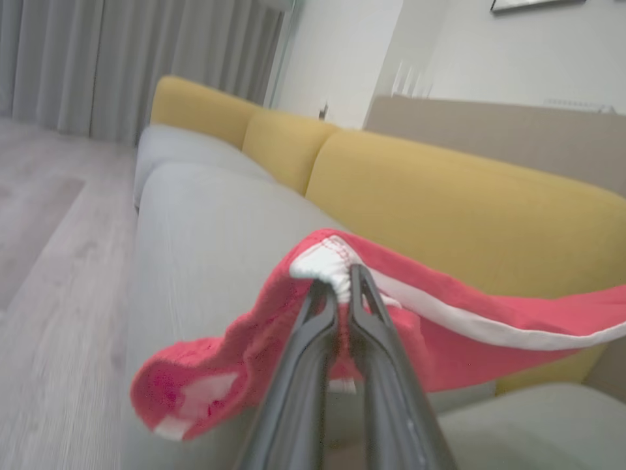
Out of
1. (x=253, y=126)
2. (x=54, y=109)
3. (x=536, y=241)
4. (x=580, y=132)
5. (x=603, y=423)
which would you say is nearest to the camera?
(x=603, y=423)

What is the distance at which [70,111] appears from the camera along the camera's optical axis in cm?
278.1

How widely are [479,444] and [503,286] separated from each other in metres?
0.412

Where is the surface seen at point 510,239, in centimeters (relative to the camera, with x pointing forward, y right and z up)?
(61.9, 40.4, -0.8)

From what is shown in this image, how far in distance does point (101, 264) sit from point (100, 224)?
13.57 inches

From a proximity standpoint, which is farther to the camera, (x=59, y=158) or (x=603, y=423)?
(x=59, y=158)

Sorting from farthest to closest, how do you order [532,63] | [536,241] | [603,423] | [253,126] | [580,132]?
[253,126] > [532,63] > [580,132] > [536,241] > [603,423]

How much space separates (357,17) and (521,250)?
1.922m

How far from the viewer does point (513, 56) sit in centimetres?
127.1

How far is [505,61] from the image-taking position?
129.9 centimetres

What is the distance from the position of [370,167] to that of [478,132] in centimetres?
39.4

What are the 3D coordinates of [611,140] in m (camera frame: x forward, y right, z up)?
(0.708, 0.729, 0.236)

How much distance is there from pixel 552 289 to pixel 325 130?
3.822 ft

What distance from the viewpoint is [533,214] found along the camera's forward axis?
0.594 metres

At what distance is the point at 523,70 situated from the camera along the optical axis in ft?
4.000

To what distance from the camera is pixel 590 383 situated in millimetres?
672

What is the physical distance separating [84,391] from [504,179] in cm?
98.6

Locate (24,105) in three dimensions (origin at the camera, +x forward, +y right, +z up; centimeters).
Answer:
(265.9, -228.4, 102.7)

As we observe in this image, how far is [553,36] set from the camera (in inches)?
44.42

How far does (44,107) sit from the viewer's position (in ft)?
8.866

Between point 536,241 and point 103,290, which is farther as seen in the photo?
point 103,290

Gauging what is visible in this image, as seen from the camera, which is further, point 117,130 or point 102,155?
point 117,130

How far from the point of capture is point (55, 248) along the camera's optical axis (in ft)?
3.565
